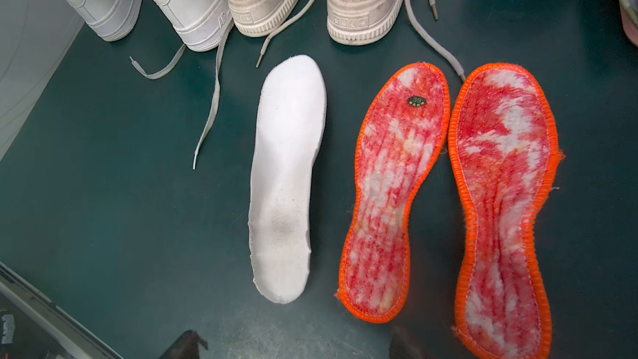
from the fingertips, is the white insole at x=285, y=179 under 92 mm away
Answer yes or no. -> No.
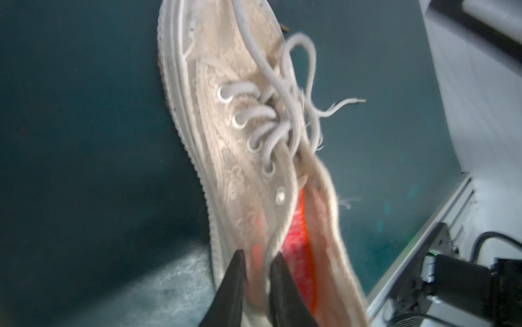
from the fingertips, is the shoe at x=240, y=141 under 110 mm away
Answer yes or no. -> Yes.
